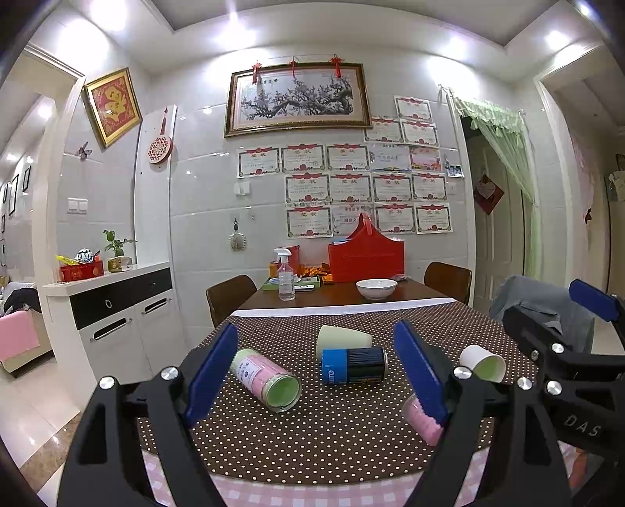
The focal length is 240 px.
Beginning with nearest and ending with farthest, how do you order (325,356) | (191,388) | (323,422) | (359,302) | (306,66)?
1. (191,388)
2. (323,422)
3. (325,356)
4. (359,302)
5. (306,66)

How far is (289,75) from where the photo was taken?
1340mm

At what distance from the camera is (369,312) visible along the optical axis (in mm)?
771

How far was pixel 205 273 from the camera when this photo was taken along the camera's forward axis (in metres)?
1.499

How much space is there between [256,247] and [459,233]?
54.99 inches

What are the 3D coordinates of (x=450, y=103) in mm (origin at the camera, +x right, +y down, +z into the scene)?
(1072, -1233, 1361)

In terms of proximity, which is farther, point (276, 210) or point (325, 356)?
point (276, 210)

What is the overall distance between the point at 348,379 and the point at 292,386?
98mm

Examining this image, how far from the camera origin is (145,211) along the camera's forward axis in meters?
1.421

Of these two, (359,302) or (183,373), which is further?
(359,302)

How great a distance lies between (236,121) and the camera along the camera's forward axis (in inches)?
54.37

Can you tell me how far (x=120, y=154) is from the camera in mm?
1188

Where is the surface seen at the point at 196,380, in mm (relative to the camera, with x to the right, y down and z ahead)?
(-43, 43, 72)

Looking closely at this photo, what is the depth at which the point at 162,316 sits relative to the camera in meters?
1.310

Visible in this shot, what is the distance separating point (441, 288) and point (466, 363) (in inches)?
35.24

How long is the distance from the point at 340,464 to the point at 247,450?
0.401ft

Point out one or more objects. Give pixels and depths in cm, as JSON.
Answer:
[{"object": "white cabinet", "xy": [117, 304], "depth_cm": 90.6}]

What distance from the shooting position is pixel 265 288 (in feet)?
3.995
